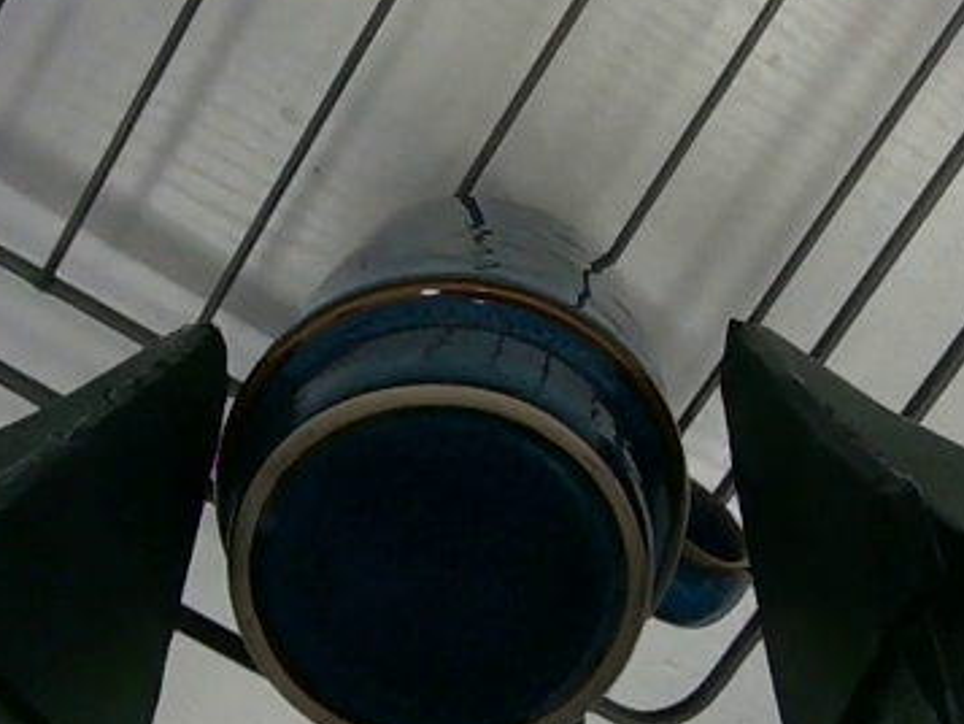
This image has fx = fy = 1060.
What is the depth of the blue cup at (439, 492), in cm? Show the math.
Actual span: about 5.8 cm
Endpoints: (232, 596), (655, 385)
Span in the image = sqrt((655 - 232)^2 + (596 - 385)^2) = 473 px
Distance from the camera = focal length * actual span / span in the image = 1060 * 5.8 / 473 = 13.0 cm
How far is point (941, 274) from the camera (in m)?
0.22
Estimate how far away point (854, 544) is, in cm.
9.5
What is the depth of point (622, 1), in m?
0.21
